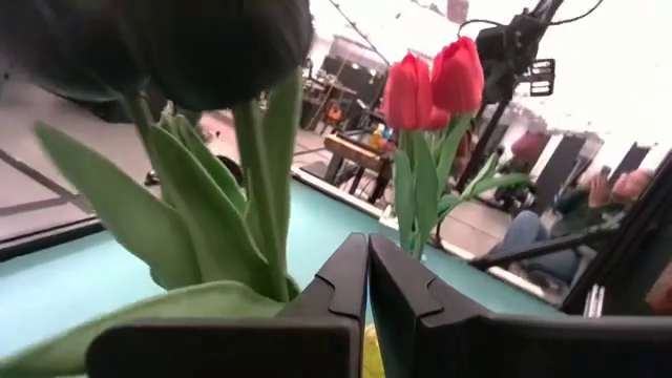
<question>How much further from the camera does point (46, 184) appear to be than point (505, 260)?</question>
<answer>~120.5 centimeters.</answer>
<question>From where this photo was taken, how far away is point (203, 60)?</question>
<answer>~8.1 centimeters.</answer>
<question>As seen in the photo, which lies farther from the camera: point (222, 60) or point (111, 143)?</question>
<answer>Point (111, 143).</answer>
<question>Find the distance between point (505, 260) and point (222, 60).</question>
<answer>~79.7 centimeters.</answer>
